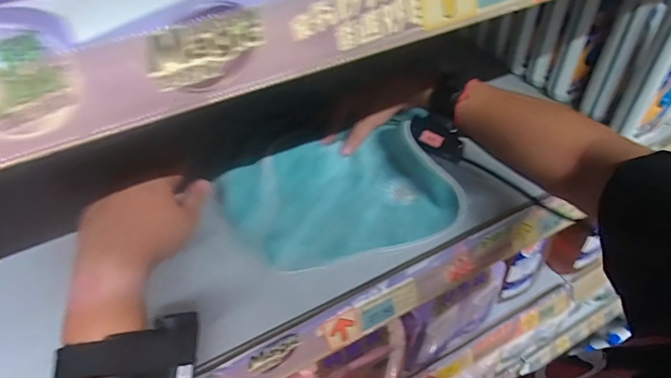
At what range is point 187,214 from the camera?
402mm

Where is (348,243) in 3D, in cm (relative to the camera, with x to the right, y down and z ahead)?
(1.5, 6.1, 53.0)

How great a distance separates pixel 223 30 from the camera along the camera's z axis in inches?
8.81

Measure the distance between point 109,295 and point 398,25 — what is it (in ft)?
0.844

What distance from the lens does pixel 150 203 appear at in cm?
37.4

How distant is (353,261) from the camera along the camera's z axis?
511mm

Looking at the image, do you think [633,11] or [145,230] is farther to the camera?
[633,11]

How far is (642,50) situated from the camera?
570 millimetres

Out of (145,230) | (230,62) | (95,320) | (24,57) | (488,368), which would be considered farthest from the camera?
(488,368)

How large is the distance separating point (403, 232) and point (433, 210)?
0.044m

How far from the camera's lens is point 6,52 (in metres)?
0.189

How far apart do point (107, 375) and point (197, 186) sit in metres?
0.185

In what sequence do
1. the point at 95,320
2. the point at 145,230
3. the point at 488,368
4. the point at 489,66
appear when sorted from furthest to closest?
the point at 488,368 > the point at 489,66 > the point at 145,230 > the point at 95,320

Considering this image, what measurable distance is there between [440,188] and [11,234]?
0.502 metres

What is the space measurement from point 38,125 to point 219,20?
90 mm

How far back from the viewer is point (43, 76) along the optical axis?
0.653 ft

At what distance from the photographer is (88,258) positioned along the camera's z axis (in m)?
0.344

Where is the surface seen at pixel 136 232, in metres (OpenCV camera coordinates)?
(-0.145, 0.032, 0.348)

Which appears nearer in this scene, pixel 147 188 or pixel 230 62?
pixel 230 62

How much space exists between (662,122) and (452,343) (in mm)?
448

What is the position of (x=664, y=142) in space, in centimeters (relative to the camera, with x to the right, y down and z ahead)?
(44.9, -6.3, 63.4)

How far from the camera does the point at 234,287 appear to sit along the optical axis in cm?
48.7

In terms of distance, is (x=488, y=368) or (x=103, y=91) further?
(x=488, y=368)
